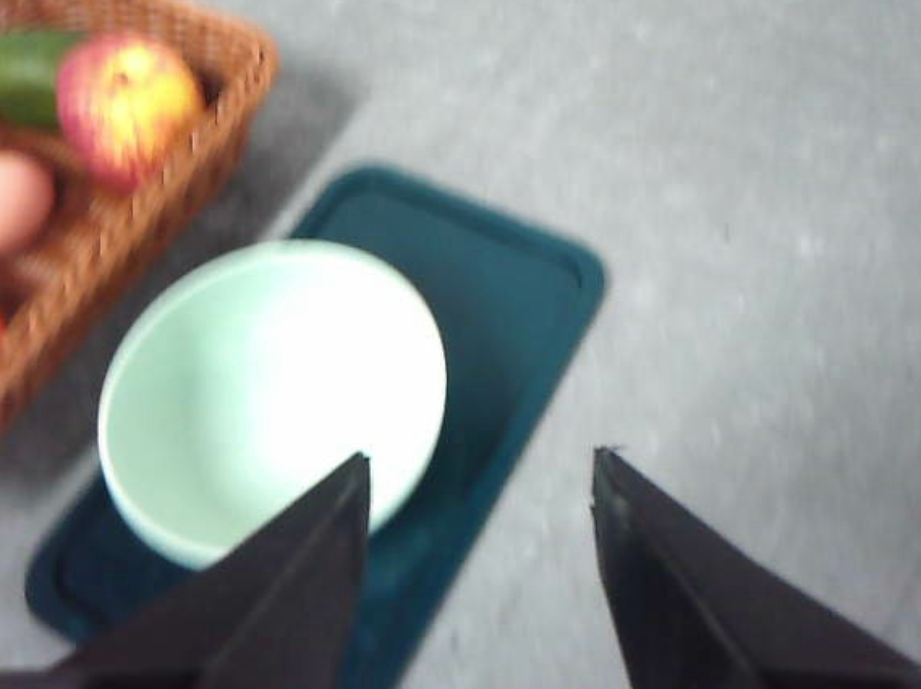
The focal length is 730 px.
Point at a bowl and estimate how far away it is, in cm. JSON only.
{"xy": [287, 358], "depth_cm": 33.9}
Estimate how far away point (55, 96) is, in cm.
38.4
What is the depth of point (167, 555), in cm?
31.6
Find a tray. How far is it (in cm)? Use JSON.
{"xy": [513, 291], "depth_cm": 36.9}
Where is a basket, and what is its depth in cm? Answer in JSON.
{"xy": [102, 236], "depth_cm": 32.4}
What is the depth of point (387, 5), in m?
0.482
